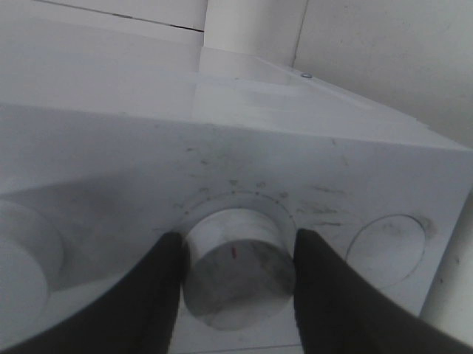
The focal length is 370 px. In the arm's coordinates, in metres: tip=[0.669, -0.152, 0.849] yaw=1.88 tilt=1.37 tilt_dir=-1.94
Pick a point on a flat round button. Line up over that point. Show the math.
Flat round button: at (386, 250)
Spot straight below the gripper: (237, 258)
Gap right in the image ~ -0.010 m, after correcting for the viewing angle (in raw pixels, the point is right of the landing spot)
Gap up in the image ~ 0.004 m
Image right, in the arm's axes = (cos(yaw), sin(yaw)) = (cos(1.88), sin(1.88)) = (-0.304, 0.953)
Image up, in the arm's axes = (-sin(yaw), cos(yaw)) = (-0.953, -0.304)
Move = gap right * image right + gap up * image up = -0.010 * (-0.304, 0.953) + 0.004 * (-0.953, -0.304) = (-0.001, -0.011) m
Target = tip + move = (0.669, -0.152) + (-0.001, -0.011) = (0.668, -0.163) m
Length of the move = sqrt((-0.001)**2 + (-0.011)**2) = 0.011 m
Lined up before the move (within 0.02 m)? 0.011 < 0.02, so yes
